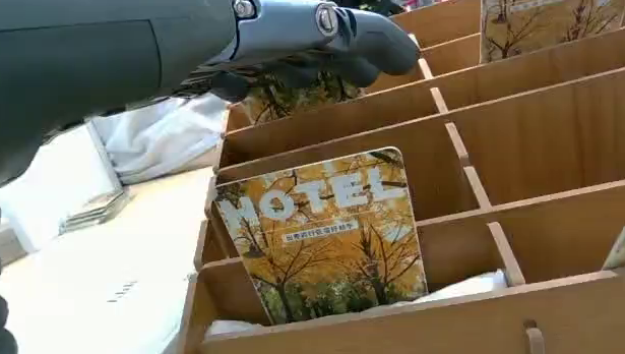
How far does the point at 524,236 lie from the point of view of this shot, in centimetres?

13.9

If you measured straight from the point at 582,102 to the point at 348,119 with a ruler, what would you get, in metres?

0.095

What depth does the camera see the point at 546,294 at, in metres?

0.116

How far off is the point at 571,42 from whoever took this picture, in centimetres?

18.5

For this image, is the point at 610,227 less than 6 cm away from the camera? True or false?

false

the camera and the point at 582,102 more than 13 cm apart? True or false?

true

